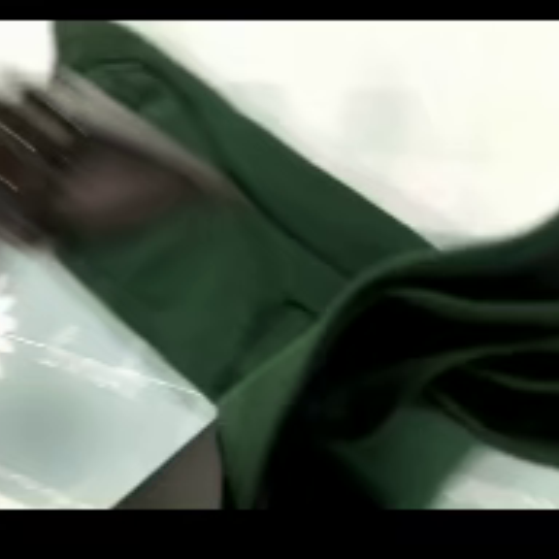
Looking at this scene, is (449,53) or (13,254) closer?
(449,53)

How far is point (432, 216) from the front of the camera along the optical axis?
0.40 meters

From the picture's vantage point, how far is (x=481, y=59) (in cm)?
38.9

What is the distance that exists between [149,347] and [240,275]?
92 mm

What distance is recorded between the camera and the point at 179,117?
0.47m

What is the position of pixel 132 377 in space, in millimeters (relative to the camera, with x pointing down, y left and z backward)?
(73, 109, -489)

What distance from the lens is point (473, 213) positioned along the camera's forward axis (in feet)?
1.28

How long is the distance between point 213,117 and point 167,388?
0.637 feet

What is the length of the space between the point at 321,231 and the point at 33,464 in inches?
12.12

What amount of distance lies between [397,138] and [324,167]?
4.8 centimetres

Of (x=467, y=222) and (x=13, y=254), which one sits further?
(x=13, y=254)

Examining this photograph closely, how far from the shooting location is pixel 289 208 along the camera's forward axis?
436 mm

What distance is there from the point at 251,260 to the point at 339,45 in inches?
5.75

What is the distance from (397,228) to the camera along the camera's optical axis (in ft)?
1.34

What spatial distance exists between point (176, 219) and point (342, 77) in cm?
14.7

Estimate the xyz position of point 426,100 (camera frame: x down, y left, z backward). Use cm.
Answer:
(-10.5, -8.6, -40.1)

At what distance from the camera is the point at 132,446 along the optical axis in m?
0.49

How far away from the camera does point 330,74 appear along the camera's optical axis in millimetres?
426

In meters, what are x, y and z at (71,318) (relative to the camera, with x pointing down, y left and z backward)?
(0.031, 0.163, -0.514)

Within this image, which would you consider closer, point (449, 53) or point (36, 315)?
point (449, 53)

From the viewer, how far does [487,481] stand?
0.39m
